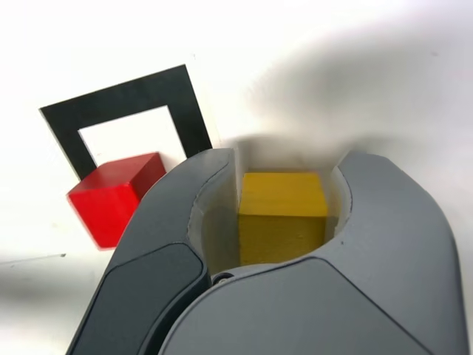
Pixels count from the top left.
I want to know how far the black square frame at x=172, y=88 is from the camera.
approx. 16.1 centimetres
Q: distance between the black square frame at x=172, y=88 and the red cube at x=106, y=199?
approx. 7.0 centimetres
